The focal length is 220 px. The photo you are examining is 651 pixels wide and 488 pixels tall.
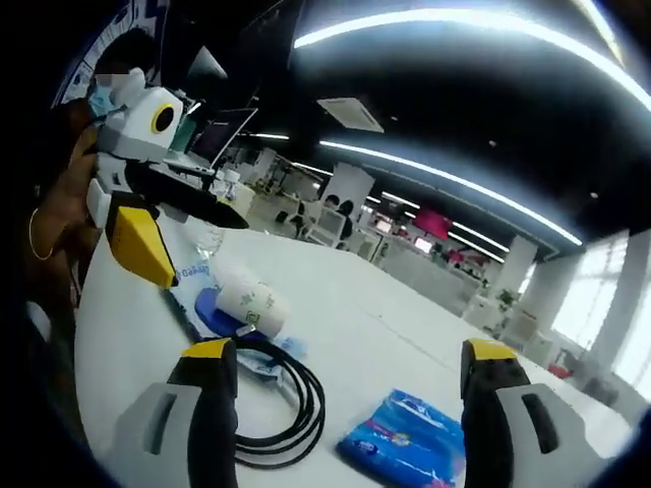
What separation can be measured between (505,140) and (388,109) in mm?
1775

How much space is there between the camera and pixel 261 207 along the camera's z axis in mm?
4786

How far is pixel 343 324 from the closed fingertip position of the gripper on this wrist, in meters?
0.292

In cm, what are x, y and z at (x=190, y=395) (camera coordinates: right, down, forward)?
(-5.8, 5.5, 5.0)

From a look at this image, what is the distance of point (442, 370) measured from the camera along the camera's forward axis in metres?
0.373

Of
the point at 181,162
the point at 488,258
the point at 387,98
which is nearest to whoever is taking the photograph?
the point at 181,162

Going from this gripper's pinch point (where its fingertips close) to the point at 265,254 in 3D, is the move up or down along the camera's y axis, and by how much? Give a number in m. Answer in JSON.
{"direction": "up", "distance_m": 0.037}

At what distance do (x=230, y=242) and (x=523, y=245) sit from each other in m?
6.104

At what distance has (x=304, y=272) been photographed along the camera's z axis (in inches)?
22.94

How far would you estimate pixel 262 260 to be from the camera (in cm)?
51.5

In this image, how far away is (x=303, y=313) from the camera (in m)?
0.376

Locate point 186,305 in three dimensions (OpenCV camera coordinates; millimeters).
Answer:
(-195, 70, 205)

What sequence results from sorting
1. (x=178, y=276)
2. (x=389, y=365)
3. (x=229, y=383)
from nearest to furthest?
(x=229, y=383) → (x=178, y=276) → (x=389, y=365)

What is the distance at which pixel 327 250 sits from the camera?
3.302 ft

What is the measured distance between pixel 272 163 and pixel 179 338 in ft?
18.805

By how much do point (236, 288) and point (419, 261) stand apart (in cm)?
130.9

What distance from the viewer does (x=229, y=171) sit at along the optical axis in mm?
354

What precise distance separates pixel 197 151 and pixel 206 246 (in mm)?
518

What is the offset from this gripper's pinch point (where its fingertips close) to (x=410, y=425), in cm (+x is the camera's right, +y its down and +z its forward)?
(5.3, 12.3, 2.8)

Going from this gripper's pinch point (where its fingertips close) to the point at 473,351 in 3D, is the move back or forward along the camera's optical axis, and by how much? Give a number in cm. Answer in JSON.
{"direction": "back", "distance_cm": 4.5}

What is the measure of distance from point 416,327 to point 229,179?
1.931ft

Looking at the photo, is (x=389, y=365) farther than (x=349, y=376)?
Yes

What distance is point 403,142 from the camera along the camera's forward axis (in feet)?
11.831

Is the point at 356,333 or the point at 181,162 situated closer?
the point at 356,333

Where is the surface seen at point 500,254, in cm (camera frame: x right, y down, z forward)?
(392.4, 16.8, 447.9)

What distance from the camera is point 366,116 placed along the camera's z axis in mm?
3066

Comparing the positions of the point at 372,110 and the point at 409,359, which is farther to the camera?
the point at 372,110
